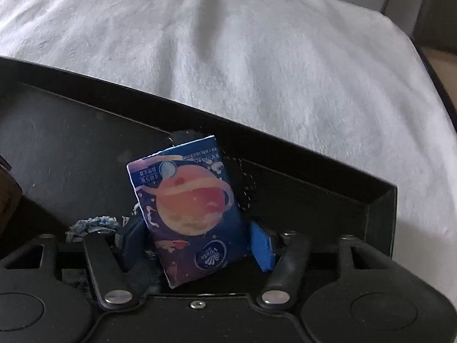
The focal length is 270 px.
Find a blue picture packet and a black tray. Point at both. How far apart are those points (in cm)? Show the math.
Blue picture packet: at (181, 187), depth: about 11.8 cm
Black tray: at (68, 133), depth: about 19.1 cm
Difference across the image: about 10.0 cm
Depth difference = 19.1 - 11.8 = 7.3 cm
Total distance = sqrt(difference across the image^2 + depth difference^2) = sqrt(10.0^2 + 7.3^2) = 12.4 cm
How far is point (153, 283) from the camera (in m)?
0.13
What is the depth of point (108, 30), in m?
0.29
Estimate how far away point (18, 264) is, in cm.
6.7
